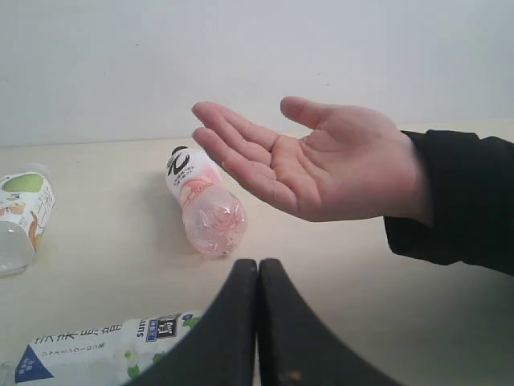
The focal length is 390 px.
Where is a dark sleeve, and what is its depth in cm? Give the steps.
Pixel: (458, 197)
Endpoints: (446, 264), (466, 132)
Size in pixels = sqrt((466 - 446)**2 + (264 - 132)**2) = 134 px
Physical size ~ 8.4 cm
Distance from the camera = focal length * physical size / size in pixels = 390 * 8.4 / 134 = 24.4 cm
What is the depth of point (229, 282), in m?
0.099
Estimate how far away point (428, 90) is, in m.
0.659
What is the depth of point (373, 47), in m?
0.624
